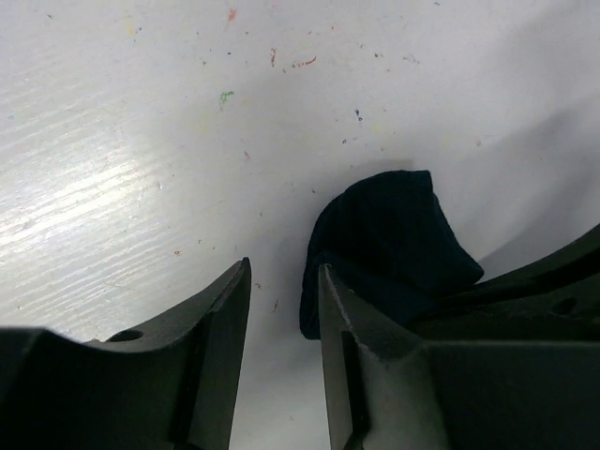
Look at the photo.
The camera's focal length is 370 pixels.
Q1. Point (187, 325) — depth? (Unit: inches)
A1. 3.2 inches

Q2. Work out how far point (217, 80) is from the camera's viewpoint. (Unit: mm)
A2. 179 millimetres

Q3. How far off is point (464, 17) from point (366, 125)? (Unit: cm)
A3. 8.6 centimetres

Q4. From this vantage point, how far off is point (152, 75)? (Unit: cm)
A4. 17.2 centimetres

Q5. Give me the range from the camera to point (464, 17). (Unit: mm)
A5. 205 millimetres

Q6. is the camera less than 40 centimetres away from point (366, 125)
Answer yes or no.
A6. yes

